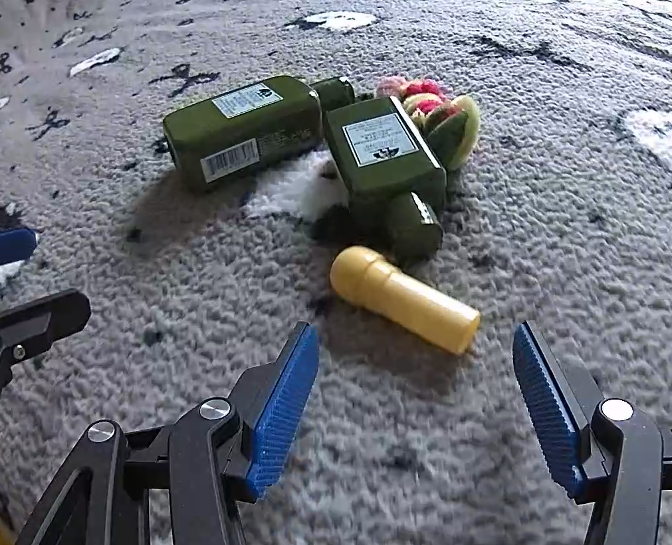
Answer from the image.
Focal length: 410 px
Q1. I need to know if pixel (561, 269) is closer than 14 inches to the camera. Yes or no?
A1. Yes

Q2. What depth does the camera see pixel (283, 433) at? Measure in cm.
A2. 9.0 centimeters from the camera.

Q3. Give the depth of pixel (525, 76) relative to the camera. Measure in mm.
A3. Estimated at 234 millimeters.

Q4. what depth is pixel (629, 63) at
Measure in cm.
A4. Around 23.9 centimeters.

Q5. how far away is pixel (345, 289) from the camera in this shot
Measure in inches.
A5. It's about 5.8 inches away.

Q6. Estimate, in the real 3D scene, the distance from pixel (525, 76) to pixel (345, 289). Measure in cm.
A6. 20.5 centimeters

